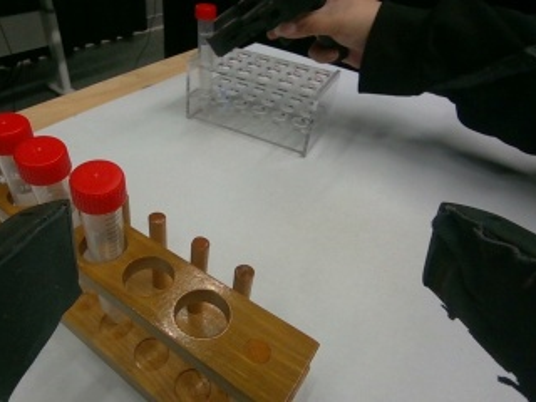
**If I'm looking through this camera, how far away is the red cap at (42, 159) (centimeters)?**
14.6 centimeters

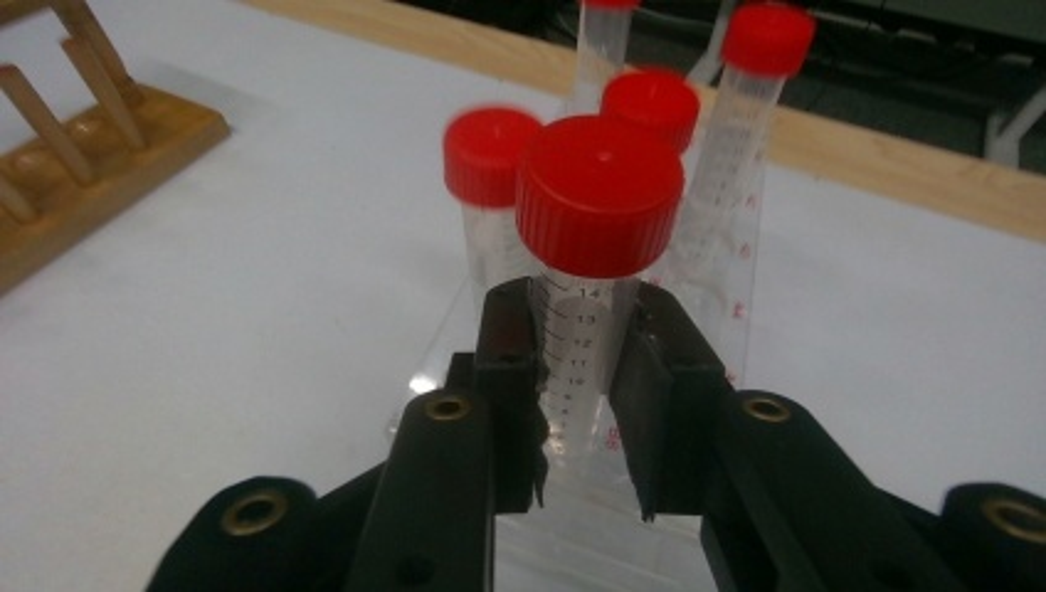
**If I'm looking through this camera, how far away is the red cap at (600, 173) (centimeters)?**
5.5 centimeters

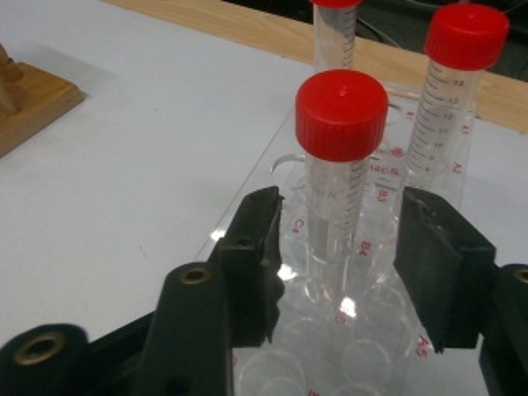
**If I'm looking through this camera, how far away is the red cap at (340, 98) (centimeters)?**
7.8 centimeters

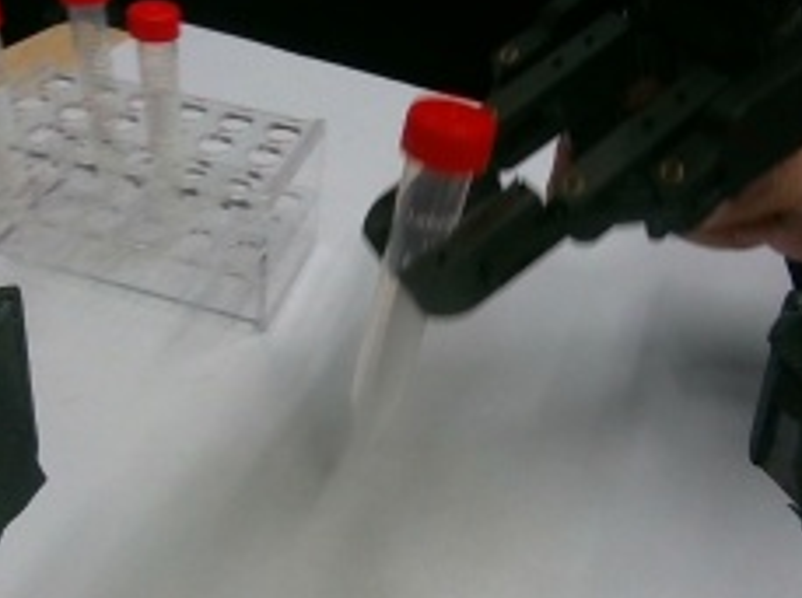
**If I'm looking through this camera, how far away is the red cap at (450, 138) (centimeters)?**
17.3 centimeters

